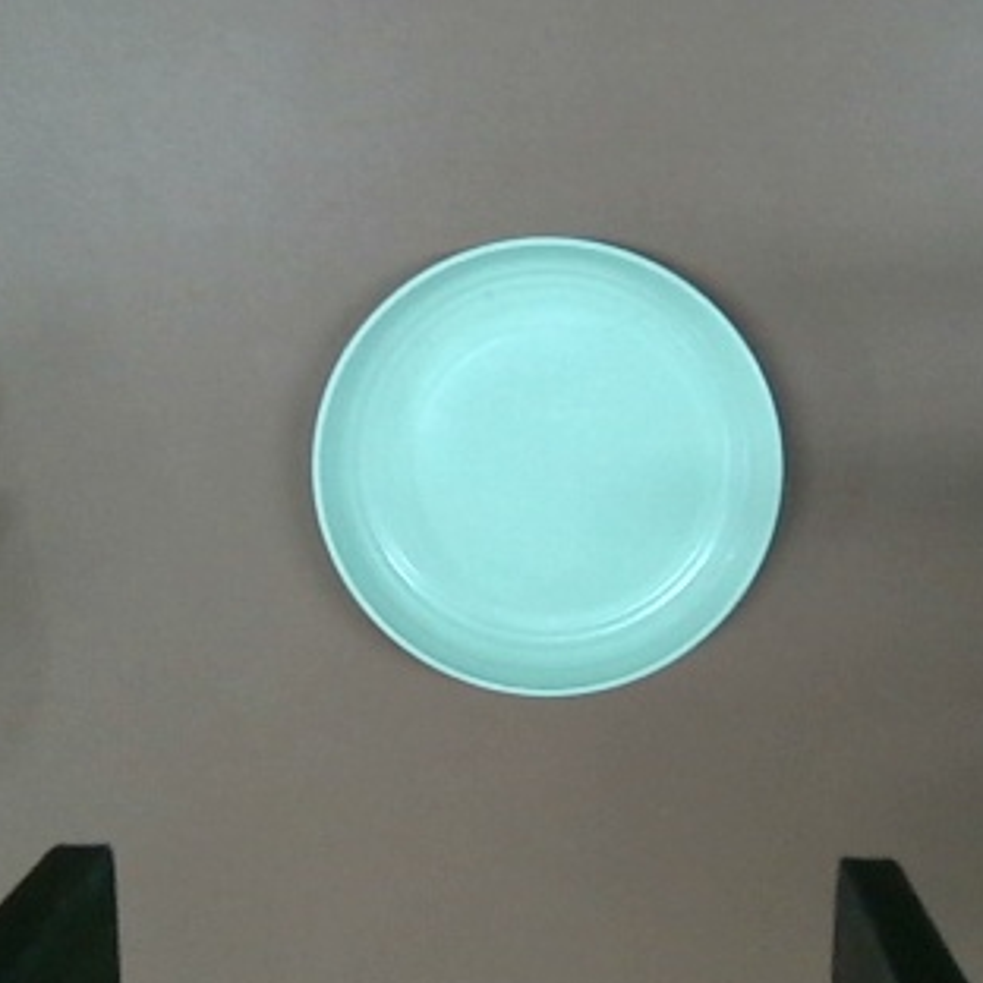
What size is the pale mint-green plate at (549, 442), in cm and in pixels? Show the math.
Physical size ≈ 19.9 cm
Edges: (313, 467), (782, 467)
Size in pixels = 782 − 313 = 469 px
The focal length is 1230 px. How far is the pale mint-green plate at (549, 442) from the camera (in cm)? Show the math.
Distance = focal length × physical size ÷ size in pixels = 1230 × 19.9 ÷ 469 = 52.2 cm
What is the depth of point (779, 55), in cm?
50.6
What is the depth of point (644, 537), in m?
0.54
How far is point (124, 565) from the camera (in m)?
0.55
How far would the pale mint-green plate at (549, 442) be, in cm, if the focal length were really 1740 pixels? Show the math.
Distance = focal length × physical size ÷ size in pixels = 1740 × 19.9 ÷ 469 = 73.8 cm
